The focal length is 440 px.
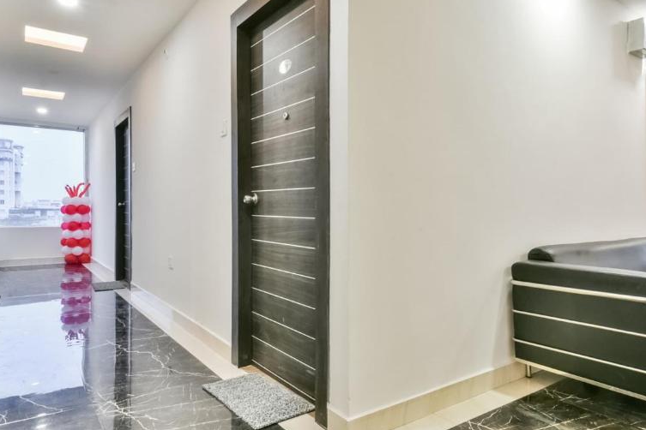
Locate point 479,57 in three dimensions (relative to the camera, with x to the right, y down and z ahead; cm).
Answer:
(86, -87, 244)

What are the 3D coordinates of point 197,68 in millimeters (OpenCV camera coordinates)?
(-1013, -1183, 3485)

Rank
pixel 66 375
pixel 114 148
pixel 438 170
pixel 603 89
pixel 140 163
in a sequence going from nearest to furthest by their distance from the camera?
pixel 438 170 → pixel 66 375 → pixel 603 89 → pixel 140 163 → pixel 114 148

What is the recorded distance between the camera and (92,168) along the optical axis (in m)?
8.11

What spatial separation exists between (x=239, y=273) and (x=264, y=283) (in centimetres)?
19

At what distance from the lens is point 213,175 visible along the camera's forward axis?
10.6 ft

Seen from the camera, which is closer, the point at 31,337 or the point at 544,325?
the point at 544,325

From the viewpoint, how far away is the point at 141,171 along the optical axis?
5.08m

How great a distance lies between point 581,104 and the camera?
122 inches

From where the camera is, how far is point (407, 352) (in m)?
2.16

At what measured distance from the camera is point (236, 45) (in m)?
2.83

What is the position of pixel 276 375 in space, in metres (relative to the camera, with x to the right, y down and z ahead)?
(-0.28, 0.94, 2.65)

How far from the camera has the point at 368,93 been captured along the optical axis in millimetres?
1948

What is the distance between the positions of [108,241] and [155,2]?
14.3 feet

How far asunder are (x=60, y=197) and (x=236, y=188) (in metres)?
7.66

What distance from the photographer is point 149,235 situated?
4780 millimetres

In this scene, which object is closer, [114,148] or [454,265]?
[454,265]

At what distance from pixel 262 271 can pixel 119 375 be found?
1.06 meters

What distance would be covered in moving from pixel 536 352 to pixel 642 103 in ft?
8.11

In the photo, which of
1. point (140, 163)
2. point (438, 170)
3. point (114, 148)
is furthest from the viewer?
point (114, 148)

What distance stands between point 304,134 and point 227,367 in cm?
160

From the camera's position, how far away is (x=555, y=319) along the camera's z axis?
2470mm
